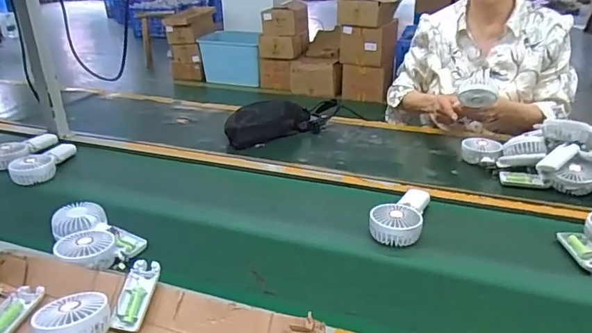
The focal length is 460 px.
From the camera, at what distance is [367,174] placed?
3.377 ft

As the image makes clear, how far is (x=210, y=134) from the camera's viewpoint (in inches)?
49.17

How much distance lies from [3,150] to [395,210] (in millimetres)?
910

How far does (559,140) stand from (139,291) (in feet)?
2.877

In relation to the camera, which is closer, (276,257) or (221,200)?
(276,257)

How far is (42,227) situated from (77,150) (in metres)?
0.318

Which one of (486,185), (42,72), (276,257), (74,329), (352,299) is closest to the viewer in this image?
(74,329)

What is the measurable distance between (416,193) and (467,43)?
0.584 m

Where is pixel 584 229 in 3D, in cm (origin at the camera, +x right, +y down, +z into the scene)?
(49.0, 10.7, 78.6)

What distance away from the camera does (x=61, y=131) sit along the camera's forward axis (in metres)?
1.232

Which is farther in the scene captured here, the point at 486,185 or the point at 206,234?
the point at 486,185

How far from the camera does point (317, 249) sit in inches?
31.19

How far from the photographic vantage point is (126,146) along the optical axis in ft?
3.929

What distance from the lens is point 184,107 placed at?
1488 mm

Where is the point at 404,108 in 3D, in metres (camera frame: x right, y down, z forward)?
(0.327, -0.174, 1.390)

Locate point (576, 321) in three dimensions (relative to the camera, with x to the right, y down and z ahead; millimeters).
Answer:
(357, 198, 590)

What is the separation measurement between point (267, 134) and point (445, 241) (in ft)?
1.841

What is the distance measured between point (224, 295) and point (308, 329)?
6.81 inches

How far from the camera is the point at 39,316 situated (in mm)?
578

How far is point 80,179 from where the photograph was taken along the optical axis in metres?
1.057

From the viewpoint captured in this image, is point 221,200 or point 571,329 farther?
point 221,200

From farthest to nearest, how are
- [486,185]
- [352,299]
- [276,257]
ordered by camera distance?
[486,185]
[276,257]
[352,299]

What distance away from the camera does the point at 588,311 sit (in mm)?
594
